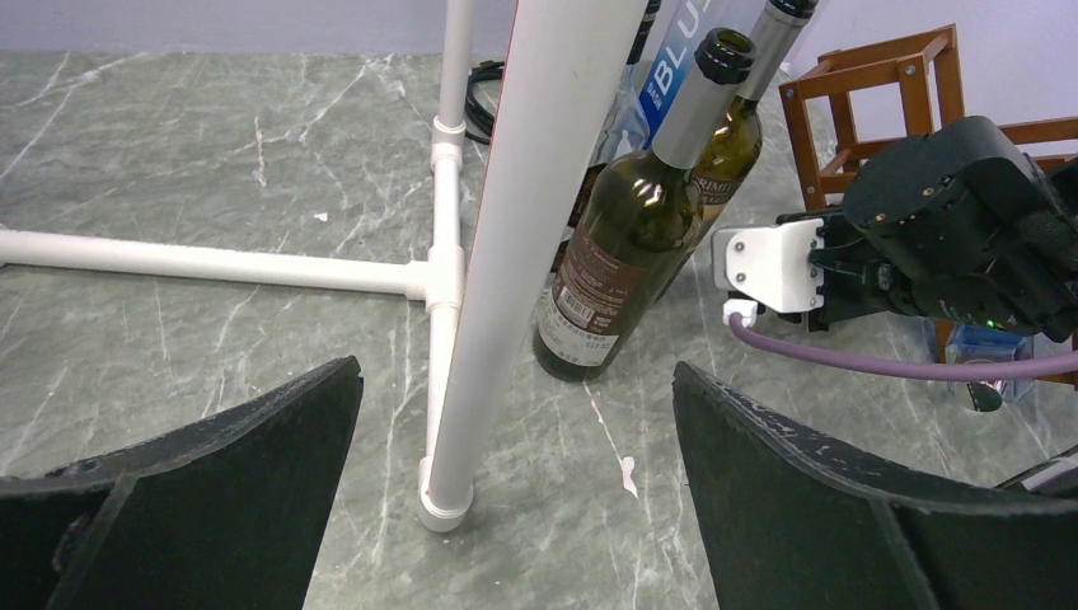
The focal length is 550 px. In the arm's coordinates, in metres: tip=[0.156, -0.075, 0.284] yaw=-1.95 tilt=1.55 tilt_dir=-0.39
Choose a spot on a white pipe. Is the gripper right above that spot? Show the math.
White pipe: at (521, 230)
Going straight down, the gripper lands at: (429, 583)
Error right in the image: about -0.005 m, after correcting for the viewing angle (in raw pixels, the point is right of the landing spot)
Error up in the image: about 0.028 m
Image right, in the arm's axes = (cos(yaw), sin(yaw)) = (cos(-1.95), sin(-1.95)) = (-0.370, -0.929)
Image up, in the arm's axes = (-sin(yaw), cos(yaw)) = (0.929, -0.370)
Move = error right * image right + error up * image up = -0.005 * (-0.370, -0.929) + 0.028 * (0.929, -0.370) = (0.028, -0.006) m
Goal = tip + move = (0.156, -0.075) + (0.028, -0.006) = (0.184, -0.081) m
Distance to move = sqrt(0.028^2 + (-0.006)^2) = 0.029 m
Lined up (within 0.02 m)? 0.029 >= 0.02, so no
